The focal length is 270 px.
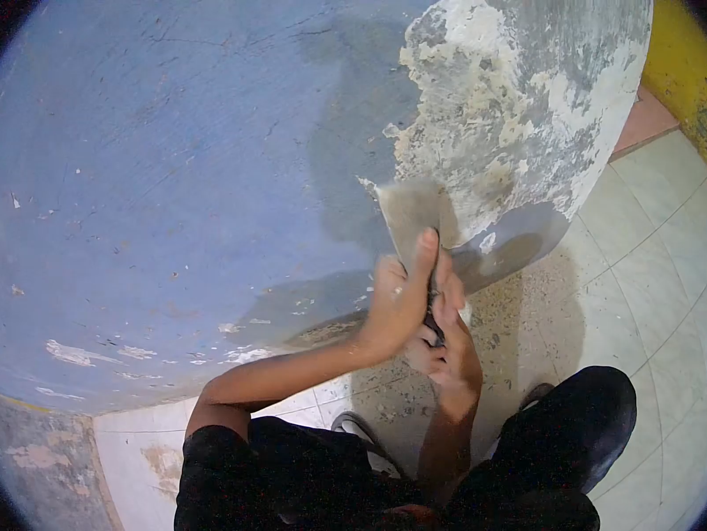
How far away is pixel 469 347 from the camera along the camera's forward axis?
0.843 feet

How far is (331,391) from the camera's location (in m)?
0.677

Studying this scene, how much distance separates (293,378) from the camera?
279 mm

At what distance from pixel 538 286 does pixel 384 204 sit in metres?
0.597

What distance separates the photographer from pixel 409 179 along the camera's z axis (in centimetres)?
22.0

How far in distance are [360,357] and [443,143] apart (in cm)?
20.9

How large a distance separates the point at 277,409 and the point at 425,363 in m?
0.610

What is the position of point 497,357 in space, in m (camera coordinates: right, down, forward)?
(0.352, 0.224, 0.571)

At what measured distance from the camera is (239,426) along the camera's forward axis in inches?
11.38

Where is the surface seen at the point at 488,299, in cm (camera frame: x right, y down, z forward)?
(34.2, 8.4, 63.0)

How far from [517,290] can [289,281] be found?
1.909 ft

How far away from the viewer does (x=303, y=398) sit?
699 millimetres

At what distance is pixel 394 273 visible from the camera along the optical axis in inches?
9.61

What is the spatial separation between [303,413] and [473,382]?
1.824 feet

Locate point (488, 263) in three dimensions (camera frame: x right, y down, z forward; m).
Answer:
(0.260, -0.004, 0.480)

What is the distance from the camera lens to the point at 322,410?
66.4 centimetres

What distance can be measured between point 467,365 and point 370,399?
45.0 cm

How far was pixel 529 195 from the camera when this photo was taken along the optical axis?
0.980 ft
